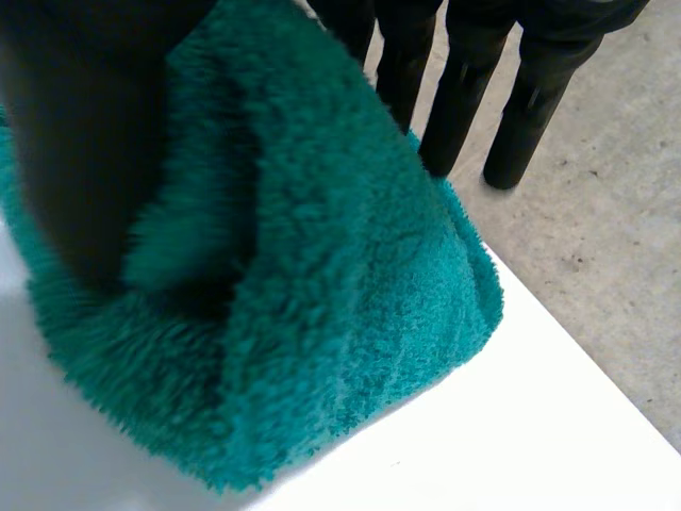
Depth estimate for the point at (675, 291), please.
51.9cm.
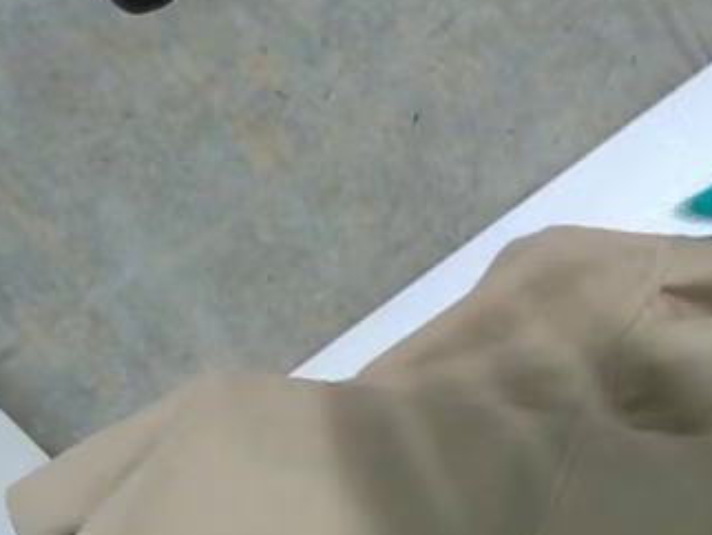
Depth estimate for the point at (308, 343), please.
67.5cm.
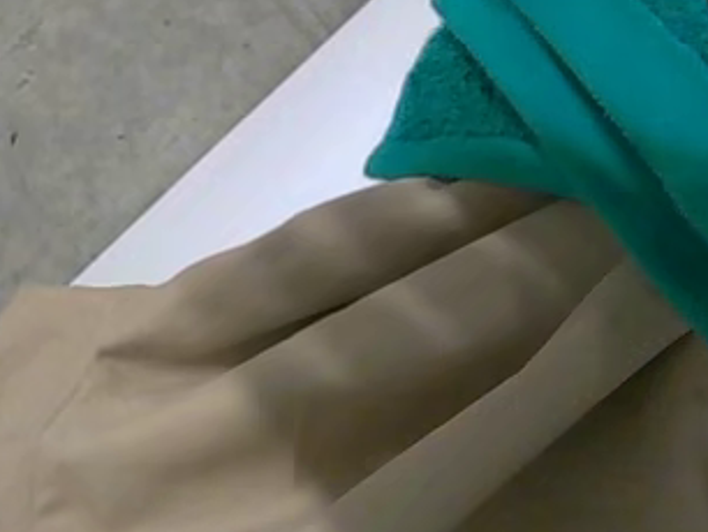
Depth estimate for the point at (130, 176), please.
63.0cm.
